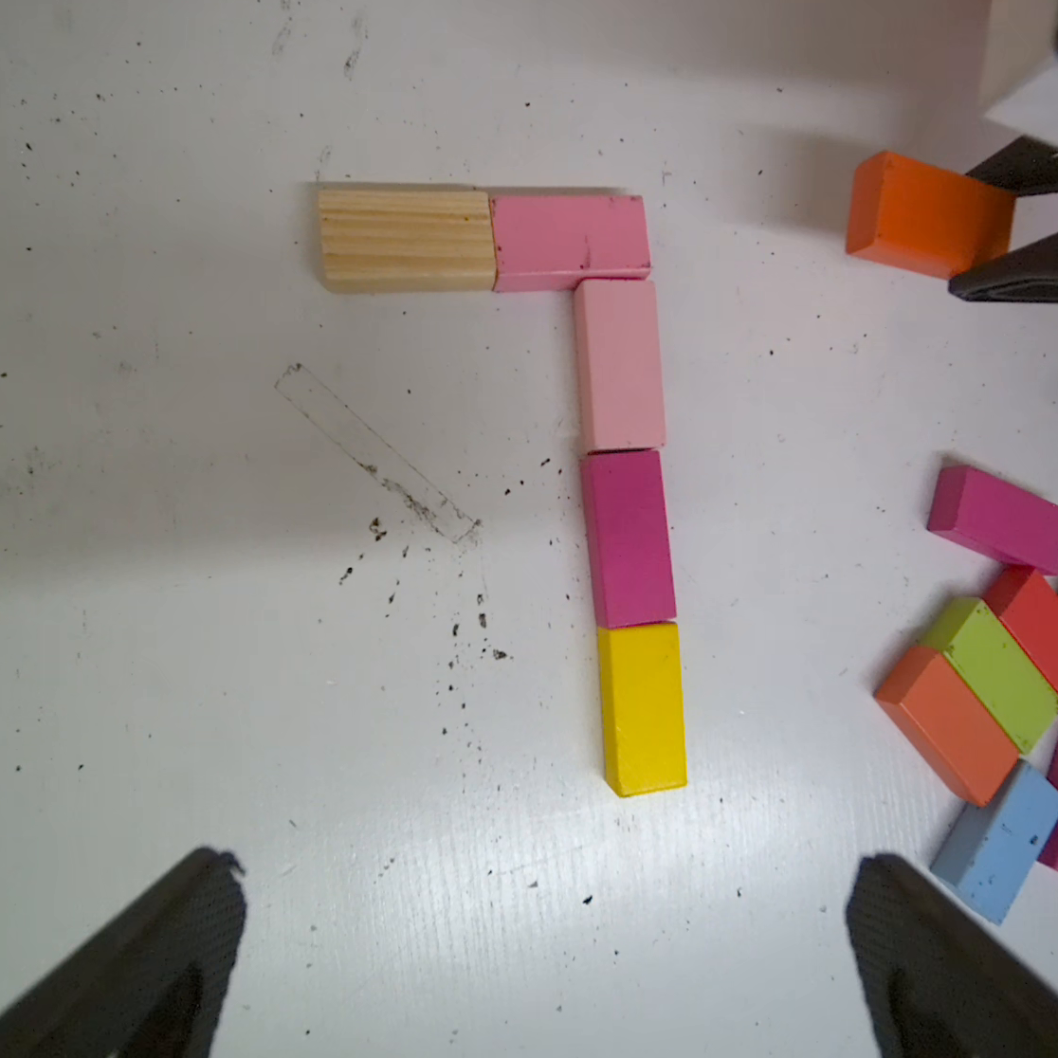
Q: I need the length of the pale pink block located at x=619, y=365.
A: That's around 0.061 metres.
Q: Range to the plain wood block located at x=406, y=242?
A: Estimated at 0.224 metres.
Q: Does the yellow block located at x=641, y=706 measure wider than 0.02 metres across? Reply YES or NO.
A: YES
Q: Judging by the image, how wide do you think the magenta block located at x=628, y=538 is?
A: I'd say 0.031 metres.
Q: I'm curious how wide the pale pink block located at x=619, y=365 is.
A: My estimate is 0.033 metres.
